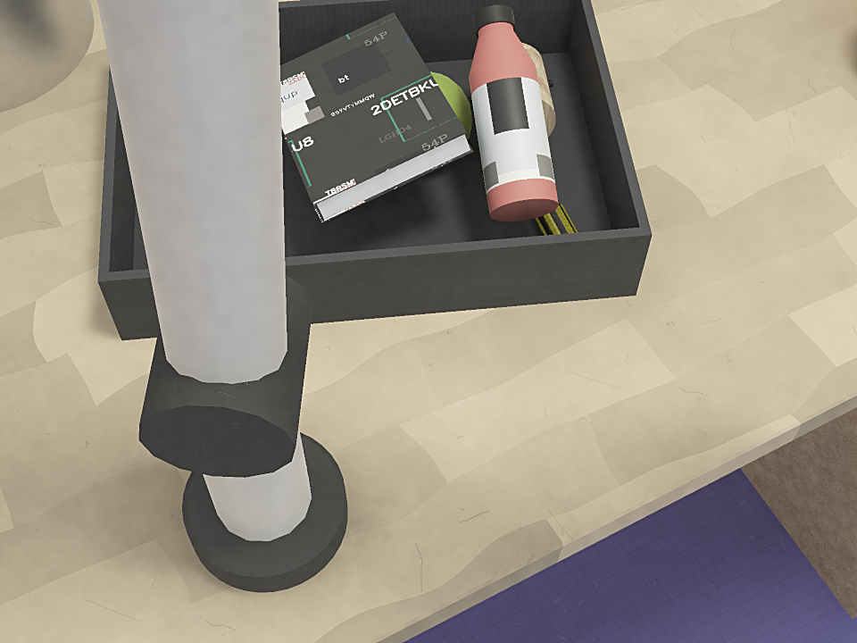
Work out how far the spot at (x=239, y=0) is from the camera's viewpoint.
14.9 inches
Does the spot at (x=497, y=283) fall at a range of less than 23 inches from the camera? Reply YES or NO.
NO
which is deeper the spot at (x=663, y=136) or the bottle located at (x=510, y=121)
the spot at (x=663, y=136)
